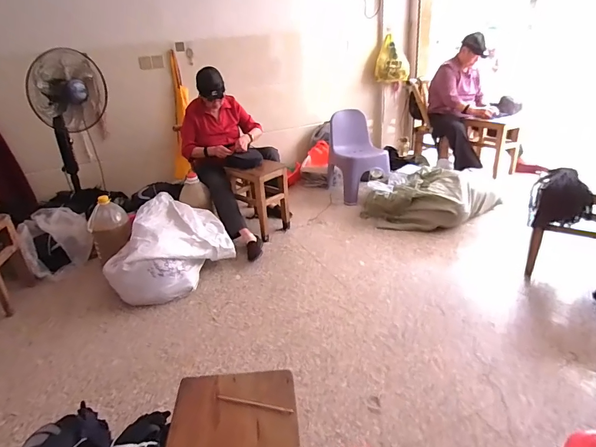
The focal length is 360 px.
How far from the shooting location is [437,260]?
178.4cm

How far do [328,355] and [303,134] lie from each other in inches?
76.89

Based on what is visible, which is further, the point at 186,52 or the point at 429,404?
the point at 186,52

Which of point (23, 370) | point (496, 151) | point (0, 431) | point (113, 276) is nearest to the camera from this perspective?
point (0, 431)

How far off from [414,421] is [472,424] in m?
0.149

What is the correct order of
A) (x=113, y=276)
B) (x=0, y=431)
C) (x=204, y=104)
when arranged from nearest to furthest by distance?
(x=0, y=431) → (x=113, y=276) → (x=204, y=104)

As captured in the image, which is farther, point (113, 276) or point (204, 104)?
point (204, 104)

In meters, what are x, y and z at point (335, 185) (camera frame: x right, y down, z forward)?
(0.254, -0.275, 2.550)

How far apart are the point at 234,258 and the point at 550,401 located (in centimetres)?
130.4

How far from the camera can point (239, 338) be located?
54.34 inches

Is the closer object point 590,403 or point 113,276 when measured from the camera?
point 590,403

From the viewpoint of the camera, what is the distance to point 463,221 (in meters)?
2.007

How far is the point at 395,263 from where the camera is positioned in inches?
69.91

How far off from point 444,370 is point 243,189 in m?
1.465

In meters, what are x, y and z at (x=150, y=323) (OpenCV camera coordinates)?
(-0.629, 0.417, 1.501)

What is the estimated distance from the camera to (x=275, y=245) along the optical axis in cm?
196.3

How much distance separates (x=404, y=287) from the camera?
163.2 centimetres

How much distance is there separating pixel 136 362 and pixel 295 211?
1.371 meters

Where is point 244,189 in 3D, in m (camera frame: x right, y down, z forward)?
(-0.348, -0.223, 2.247)

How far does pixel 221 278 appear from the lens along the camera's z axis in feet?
5.701

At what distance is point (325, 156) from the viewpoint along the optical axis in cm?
253.3

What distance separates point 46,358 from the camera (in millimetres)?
1303

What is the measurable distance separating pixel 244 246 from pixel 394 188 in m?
0.937
